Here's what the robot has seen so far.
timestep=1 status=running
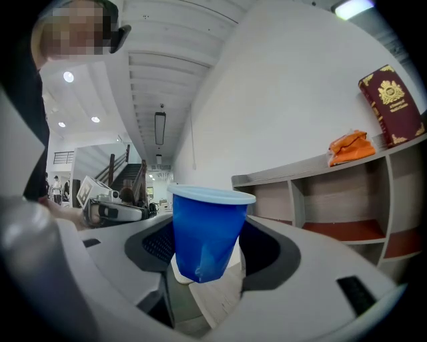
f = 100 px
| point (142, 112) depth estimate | 169 cm |
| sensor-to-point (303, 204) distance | 31 cm |
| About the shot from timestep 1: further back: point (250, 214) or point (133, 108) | point (133, 108) |
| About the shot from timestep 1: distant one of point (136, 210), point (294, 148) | point (294, 148) |
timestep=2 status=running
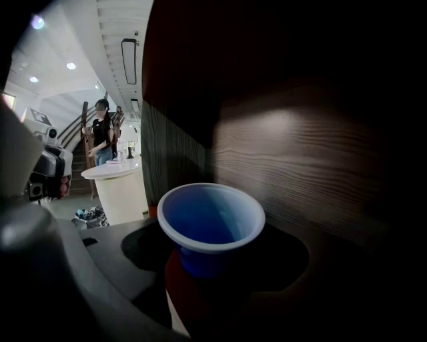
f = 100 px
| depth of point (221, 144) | 18 cm |
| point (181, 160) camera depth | 20 cm |
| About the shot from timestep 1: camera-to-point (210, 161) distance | 109 cm |
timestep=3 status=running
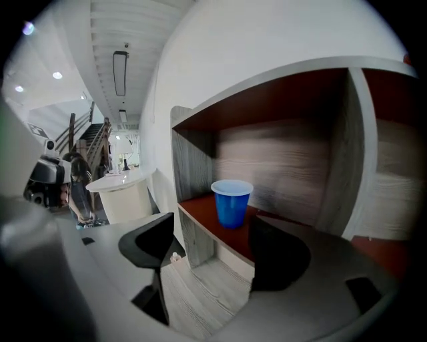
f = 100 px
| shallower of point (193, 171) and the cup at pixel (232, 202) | the cup at pixel (232, 202) |
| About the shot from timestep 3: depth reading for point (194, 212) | 22 cm |
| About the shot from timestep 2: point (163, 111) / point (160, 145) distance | 6 cm |
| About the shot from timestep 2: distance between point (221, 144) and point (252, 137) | 7 cm |
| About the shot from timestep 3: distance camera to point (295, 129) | 15 cm |
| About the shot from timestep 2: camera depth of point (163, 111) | 16 cm |
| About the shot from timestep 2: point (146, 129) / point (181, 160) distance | 9 cm |
